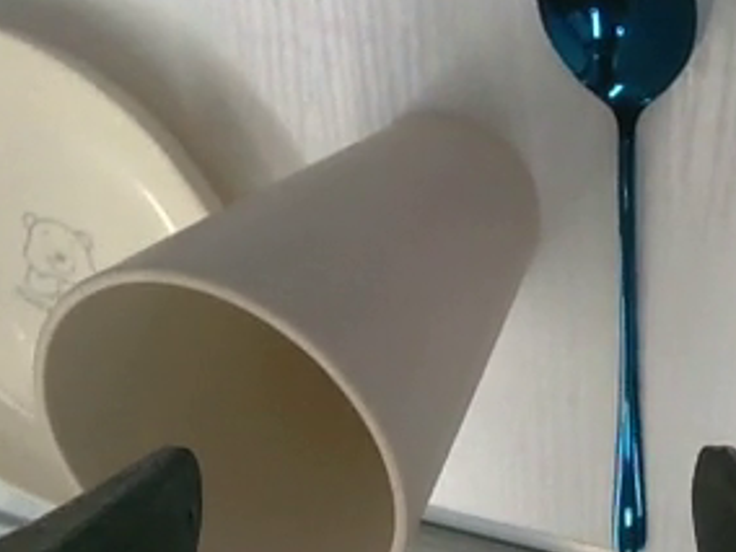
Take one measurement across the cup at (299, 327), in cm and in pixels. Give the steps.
True span ≈ 7.9 cm
Edges: (236, 203), (408, 543)
Apparent span = sqrt((408 - 236)^2 + (543 - 203)^2) = 381 px
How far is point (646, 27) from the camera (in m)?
0.239
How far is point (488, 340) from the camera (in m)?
0.245
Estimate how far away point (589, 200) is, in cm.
28.7
